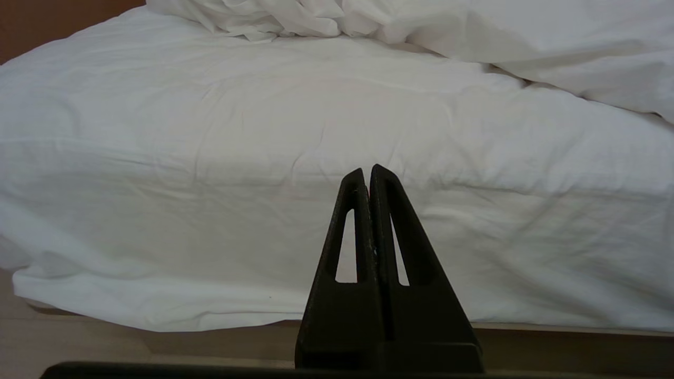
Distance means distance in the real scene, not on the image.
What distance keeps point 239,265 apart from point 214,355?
1.249 ft

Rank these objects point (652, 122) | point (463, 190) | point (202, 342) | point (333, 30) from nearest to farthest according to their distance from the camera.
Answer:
point (463, 190) → point (652, 122) → point (333, 30) → point (202, 342)

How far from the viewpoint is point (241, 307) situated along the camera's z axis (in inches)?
18.81

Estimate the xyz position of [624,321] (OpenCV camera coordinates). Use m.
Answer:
(0.395, 0.174, 0.464)

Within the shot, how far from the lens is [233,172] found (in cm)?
37.8

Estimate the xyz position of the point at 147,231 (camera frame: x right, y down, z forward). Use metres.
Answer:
(-0.243, 0.048, 0.441)

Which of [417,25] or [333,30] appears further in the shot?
[333,30]

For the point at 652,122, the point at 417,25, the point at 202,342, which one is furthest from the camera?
the point at 202,342

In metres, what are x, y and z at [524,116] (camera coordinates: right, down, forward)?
(0.227, -0.094, 0.412)

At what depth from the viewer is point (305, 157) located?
1.228 feet

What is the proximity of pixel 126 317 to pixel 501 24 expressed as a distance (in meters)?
0.66

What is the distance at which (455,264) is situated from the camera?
43.0cm

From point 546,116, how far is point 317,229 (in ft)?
1.02

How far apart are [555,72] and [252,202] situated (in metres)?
0.44

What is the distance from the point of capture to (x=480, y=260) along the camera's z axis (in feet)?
1.39

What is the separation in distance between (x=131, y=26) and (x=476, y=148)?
0.69 metres

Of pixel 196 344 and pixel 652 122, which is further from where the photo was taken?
pixel 196 344

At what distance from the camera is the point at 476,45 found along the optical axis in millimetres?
507

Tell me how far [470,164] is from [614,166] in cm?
16.1

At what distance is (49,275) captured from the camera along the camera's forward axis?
0.48 meters

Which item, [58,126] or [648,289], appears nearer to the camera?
[58,126]

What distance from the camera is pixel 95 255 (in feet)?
1.56

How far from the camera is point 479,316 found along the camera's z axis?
46.9 cm
